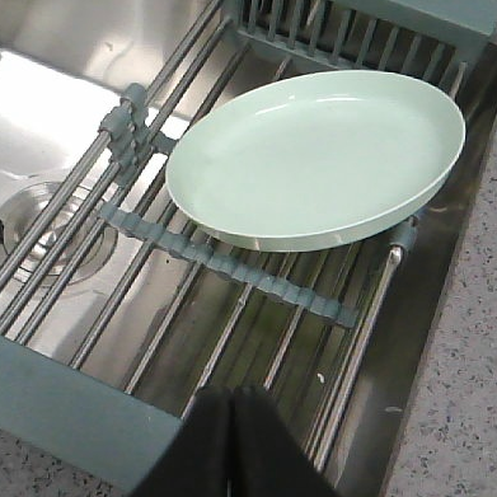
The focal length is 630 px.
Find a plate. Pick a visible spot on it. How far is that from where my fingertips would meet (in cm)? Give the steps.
Where the fingertips would meet: at (234, 432), depth ≈ 12.0 cm
Plate: at (313, 162), depth ≈ 41.3 cm
Ahead = object depth − fingertip depth = 41.3 − 12.0 = 29.3 cm
Right of the fingertips ≈ 5.2 cm
Down from the fingertips ≈ -10.4 cm
Distance = √(ahead² + right² + down²) = √(29.3² + 5.2² + (-10.4)²) = 31.5 cm
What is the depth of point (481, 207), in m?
0.35
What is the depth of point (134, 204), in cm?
43.2
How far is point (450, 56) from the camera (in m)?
0.44
